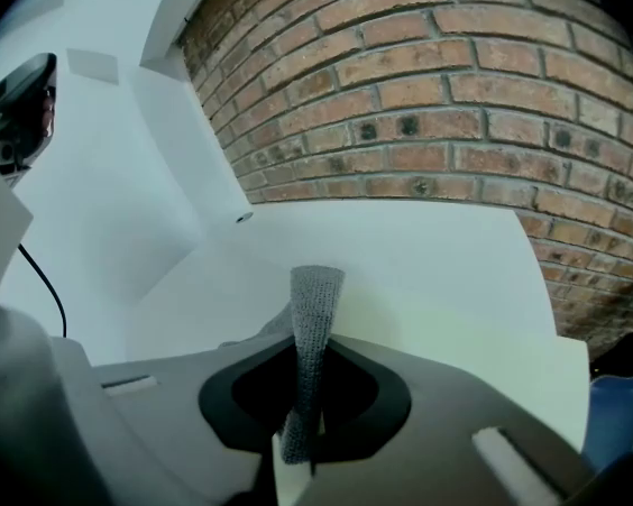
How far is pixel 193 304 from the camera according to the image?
0.976 feet

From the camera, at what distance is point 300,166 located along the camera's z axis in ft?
1.376

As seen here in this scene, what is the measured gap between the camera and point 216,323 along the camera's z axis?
0.807ft

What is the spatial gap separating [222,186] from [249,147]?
0.653 feet

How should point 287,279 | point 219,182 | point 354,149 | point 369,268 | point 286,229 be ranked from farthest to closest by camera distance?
point 219,182 > point 286,229 > point 354,149 > point 287,279 > point 369,268

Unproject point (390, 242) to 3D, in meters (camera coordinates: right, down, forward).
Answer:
(0.121, -0.017, 0.265)

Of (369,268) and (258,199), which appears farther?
(258,199)

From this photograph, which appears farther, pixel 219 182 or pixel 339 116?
pixel 219 182

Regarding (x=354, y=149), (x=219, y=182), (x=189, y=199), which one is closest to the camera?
(x=354, y=149)

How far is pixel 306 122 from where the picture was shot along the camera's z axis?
325 millimetres

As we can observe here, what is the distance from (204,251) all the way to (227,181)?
29.1cm

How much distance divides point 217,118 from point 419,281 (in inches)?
27.76

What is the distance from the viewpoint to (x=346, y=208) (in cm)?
38.8

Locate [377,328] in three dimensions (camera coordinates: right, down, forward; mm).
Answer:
(68, 84, 174)

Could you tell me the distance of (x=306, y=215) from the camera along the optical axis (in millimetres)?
418

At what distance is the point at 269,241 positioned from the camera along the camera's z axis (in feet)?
1.252

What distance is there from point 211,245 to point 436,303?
1.880 feet

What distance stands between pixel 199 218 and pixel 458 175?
73.7 cm

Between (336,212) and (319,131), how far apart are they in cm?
18.9

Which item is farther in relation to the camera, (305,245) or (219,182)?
(219,182)

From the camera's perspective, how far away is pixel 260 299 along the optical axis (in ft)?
0.851

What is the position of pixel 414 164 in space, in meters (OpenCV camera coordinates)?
(0.191, -0.172, 0.280)

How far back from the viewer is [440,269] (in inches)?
7.79
